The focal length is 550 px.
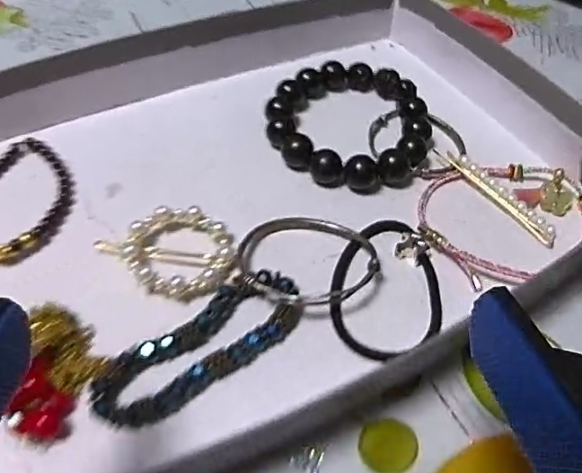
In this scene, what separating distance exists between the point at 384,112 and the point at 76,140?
15.2cm

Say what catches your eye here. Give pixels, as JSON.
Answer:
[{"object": "blue sequin bracelet", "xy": [204, 370]}, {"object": "pearl ring clip", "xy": [177, 250]}, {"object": "black bead bracelet", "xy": [348, 129]}, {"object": "black hair tie", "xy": [388, 299]}, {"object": "thin dark bracelet", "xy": [11, 200]}]

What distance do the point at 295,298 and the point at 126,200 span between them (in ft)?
0.273

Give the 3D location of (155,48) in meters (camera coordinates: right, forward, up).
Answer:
(-0.066, 0.253, 0.091)

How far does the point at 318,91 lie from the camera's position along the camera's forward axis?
0.899 feet

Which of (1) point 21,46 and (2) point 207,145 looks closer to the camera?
(2) point 207,145

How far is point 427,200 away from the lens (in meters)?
0.232

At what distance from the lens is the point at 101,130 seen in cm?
24.9

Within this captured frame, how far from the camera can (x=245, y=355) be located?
17.7cm

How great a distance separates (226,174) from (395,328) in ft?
0.325

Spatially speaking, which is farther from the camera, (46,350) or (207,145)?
(207,145)

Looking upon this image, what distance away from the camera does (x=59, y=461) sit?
147 mm

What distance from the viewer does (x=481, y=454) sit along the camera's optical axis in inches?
6.32

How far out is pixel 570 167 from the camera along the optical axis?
0.240 metres

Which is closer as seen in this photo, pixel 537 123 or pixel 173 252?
pixel 173 252

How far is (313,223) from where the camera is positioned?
0.219 m

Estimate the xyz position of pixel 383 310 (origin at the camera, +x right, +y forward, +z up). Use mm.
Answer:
(33, 194, -27)
